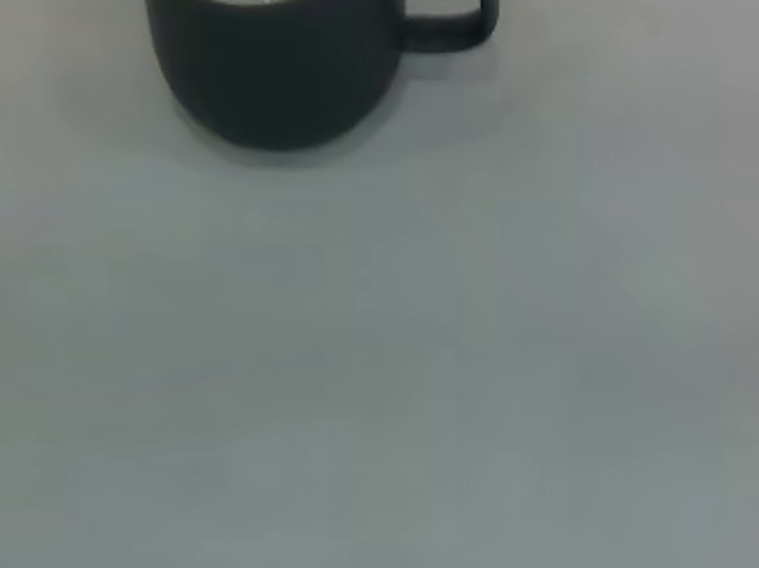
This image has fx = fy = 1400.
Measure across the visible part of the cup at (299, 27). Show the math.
Physical size ≈ 12.8 cm
Endpoints: (150, 27), (493, 27)
Size in the image = 493 - 150 = 343 px
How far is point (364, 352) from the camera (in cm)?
49.7
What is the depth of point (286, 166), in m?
0.525
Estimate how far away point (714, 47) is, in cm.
52.7
